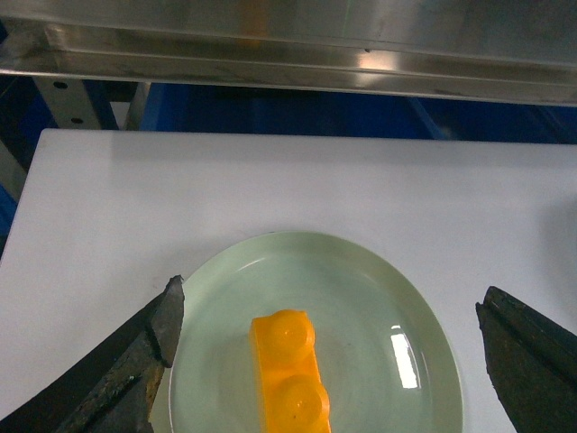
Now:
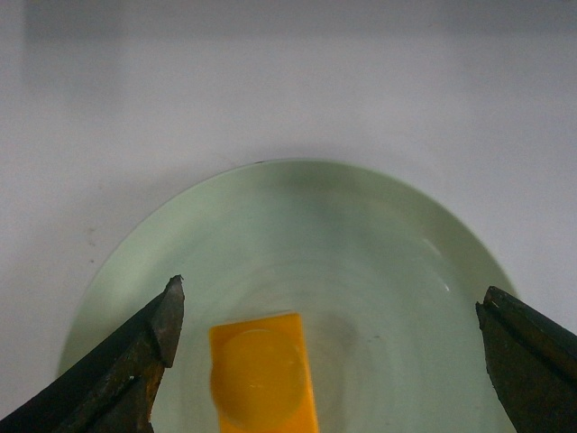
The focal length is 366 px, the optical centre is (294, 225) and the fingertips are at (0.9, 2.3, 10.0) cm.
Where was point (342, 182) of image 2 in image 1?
[324, 247]
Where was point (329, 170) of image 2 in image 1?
[316, 238]
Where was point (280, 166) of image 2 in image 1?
[285, 235]
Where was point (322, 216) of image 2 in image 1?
[312, 269]
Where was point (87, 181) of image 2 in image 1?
[153, 246]
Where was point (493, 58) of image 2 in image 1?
[405, 178]
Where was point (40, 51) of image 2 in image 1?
[122, 168]
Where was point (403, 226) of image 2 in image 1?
[365, 276]
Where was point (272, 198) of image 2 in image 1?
[279, 256]
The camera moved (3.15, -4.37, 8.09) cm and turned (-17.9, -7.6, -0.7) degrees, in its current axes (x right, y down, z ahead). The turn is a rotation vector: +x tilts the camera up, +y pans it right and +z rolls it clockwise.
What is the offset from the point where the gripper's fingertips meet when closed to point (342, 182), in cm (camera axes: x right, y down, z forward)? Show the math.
Same point in image 1: (324, 247)
Lens distortion: small
Without the rotation = (324, 247) rotated by (17.9, 7.6, 0.7) degrees = (376, 130)
Disparity in y = 130 - 182 = -52 px
Pixels from centre = 130 - 225 = -95 px
Depth = (focal length * move down - pixels from centre * move ahead) / disparity = (366 * (-4.37) - (-95) * 8.09) / (-52) = (-1599.42 - (-768.55)) / (-52) = -830.87 / (-52) = 16.0 cm
Right of the camera = (x - centre x) * depth / focal length = (342 - 294) * 16.0 / 366 = 2.1 cm
Down from the camera = (y - centre y) * depth / focal length = (182 - 225) * 16.0 / 366 = -1.9 cm
Offset = (right, down, depth) - fingertips = (2.1, -1.9, 16.0) - (0.9, 2.3, 10.0) = (1.2, -4.2, 6.0) cm
Between the fingers? no
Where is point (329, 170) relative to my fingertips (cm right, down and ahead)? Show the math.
Same point in image 1: (316, 238)
Lens distortion: small
Without the rotation = (316, 238) rotated by (17.9, 7.6, 0.7) degrees = (368, 121)
Disparity in y = 121 - 170 = -49 px
Pixels from centre = 121 - 225 = -104 px
Depth = (focal length * move down - pixels from centre * move ahead) / disparity = (366 * (-4.37) - (-104) * 8.09) / (-49) = (-1599.42 - (-841.36)) / (-49) = -758.06 / (-49) = 15.5 cm
Right of the camera = (x - centre x) * depth / focal length = (329 - 294) * 15.5 / 366 = 1.5 cm
Down from the camera = (y - centre y) * depth / focal length = (170 - 225) * 15.5 / 366 = -2.3 cm
Offset = (right, down, depth) - fingertips = (1.5, -2.3, 15.5) - (0.9, 2.3, 10.0) = (0.6, -4.6, 5.5) cm
Between the fingers? no
